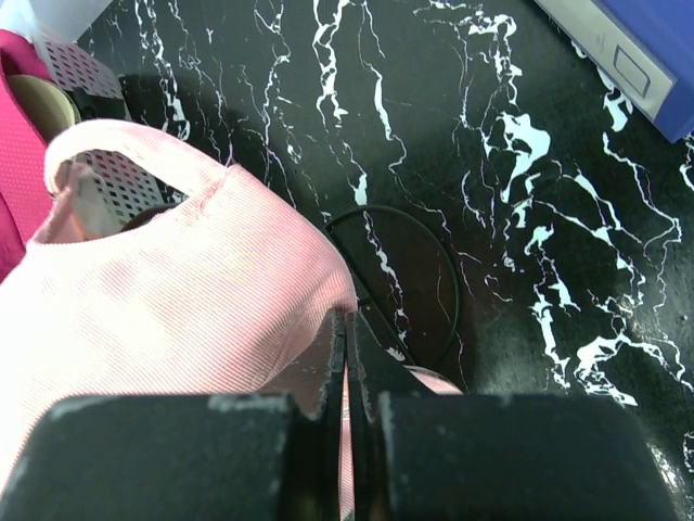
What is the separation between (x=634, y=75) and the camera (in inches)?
7.98

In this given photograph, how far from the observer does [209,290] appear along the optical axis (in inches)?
5.27

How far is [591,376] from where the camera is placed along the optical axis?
259mm

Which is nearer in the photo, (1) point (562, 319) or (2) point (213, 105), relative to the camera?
(1) point (562, 319)

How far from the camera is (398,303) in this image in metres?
0.33

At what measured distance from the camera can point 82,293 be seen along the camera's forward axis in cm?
12.9

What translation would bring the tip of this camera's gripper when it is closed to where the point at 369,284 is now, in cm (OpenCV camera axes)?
(1.6, -0.4, 18.9)

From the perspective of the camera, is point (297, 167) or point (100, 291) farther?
point (297, 167)

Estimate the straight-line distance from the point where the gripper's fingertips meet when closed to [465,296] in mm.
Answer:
170

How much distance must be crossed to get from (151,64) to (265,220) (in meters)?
0.44

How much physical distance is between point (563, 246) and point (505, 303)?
0.167 ft

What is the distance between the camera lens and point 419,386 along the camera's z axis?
8.1cm

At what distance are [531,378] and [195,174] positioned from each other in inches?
9.50

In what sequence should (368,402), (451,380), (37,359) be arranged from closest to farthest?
1. (368,402)
2. (37,359)
3. (451,380)

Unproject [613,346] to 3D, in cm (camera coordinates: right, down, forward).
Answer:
(15.7, 4.9, 25.2)

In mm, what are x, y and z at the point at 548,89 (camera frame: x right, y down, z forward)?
(123, -110, 264)

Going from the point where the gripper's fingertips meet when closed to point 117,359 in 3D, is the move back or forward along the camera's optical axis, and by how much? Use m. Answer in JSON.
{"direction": "back", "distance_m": 0.023}

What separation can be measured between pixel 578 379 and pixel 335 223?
0.683 ft

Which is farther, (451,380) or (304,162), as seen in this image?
(304,162)

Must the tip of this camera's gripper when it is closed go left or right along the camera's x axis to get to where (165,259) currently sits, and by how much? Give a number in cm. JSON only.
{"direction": "left", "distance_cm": 5.7}

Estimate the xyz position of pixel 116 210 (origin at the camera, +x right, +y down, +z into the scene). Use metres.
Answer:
(-0.214, -0.050, 0.384)

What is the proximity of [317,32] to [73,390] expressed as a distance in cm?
33.2

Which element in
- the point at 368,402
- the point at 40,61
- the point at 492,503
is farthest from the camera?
the point at 40,61

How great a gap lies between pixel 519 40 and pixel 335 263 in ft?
0.73

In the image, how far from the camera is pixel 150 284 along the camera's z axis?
131 mm

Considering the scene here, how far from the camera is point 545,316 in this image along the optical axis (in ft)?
0.89

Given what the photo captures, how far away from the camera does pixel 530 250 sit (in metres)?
0.27
